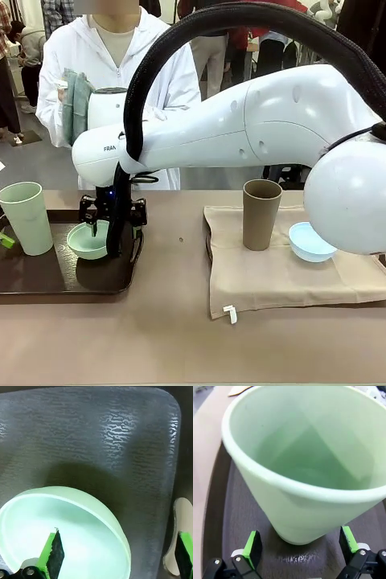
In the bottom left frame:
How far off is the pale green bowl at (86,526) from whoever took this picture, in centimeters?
The pale green bowl at (86,526) sits about 19.0 cm away.

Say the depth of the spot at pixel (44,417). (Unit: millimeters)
It's 168 mm away.

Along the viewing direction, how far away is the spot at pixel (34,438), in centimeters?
Roughly 17.7 cm from the viewpoint.

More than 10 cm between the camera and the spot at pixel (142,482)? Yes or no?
Yes

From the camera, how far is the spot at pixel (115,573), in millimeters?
Around 164 mm.

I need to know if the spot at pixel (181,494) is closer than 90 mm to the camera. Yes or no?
No

